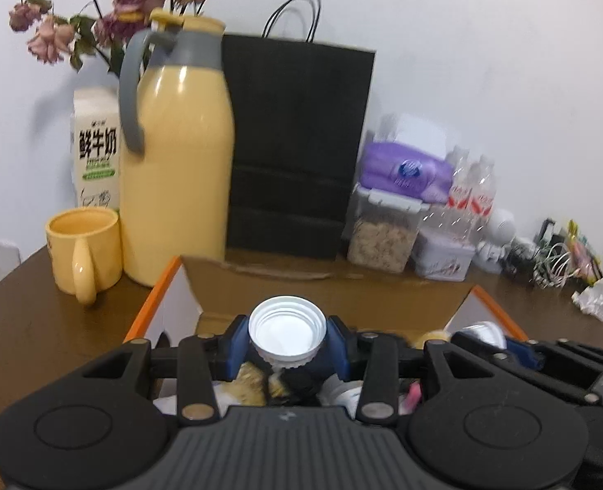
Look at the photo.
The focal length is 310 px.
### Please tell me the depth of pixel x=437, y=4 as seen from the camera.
~41.0 cm

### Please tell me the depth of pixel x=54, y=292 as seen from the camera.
~27.4 cm

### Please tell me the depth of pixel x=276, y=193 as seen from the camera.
~44.8 cm

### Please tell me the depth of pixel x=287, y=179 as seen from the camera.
~44.0 cm

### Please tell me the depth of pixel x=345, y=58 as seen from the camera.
~36.8 cm

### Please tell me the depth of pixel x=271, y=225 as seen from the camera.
~46.2 cm

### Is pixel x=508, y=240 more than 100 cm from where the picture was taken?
No

